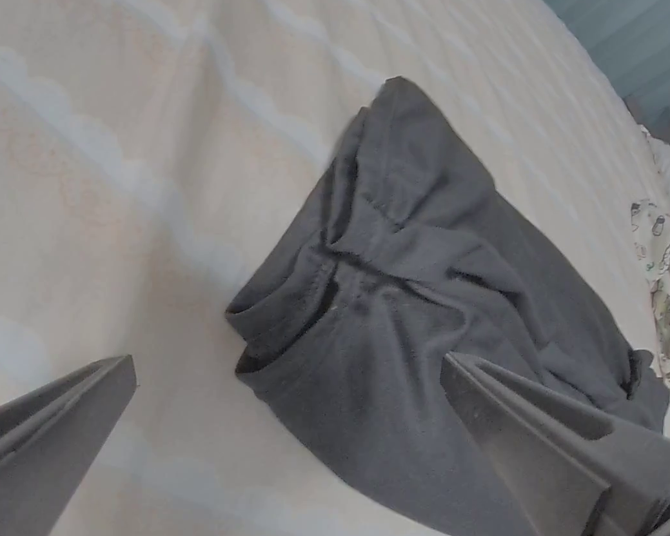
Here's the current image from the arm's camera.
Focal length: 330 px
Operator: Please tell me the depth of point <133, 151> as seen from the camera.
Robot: 0.108 metres
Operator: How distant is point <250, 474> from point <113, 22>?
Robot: 0.203 metres
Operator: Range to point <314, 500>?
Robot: 0.120 metres
